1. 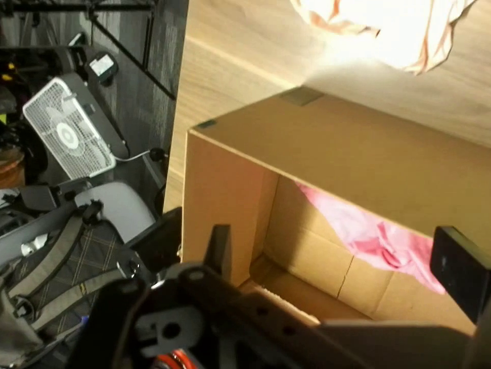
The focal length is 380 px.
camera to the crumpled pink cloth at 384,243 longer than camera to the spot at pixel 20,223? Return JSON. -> {"value": false}
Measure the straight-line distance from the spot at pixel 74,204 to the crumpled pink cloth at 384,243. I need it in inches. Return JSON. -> {"value_in": 49.6}
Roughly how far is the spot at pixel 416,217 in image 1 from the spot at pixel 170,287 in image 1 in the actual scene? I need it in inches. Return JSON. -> {"value_in": 9.9}
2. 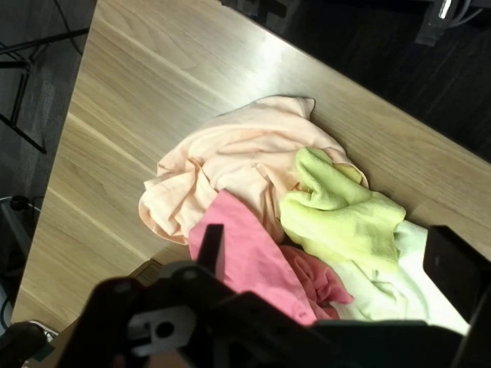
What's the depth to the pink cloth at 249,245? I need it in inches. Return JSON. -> {"value_in": 20.2}
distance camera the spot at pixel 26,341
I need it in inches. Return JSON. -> {"value_in": 33.0}
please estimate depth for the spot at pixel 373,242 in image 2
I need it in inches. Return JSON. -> {"value_in": 17.6}
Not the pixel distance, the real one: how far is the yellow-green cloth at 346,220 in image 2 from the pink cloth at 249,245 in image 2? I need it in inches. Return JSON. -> {"value_in": 5.5}
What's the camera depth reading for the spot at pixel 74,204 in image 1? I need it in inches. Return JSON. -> {"value_in": 57.6}
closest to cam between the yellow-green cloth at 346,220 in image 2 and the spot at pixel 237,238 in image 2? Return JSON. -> {"value": "yellow-green cloth at 346,220 in image 2"}
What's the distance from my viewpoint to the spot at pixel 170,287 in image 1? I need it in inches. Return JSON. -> {"value_in": 4.6}
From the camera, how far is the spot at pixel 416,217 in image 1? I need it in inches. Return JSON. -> {"value_in": 12.0}
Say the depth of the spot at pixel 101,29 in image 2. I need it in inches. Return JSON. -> {"value_in": 22.7}
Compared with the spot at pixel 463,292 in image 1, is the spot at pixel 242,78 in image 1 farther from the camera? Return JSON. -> {"value": true}
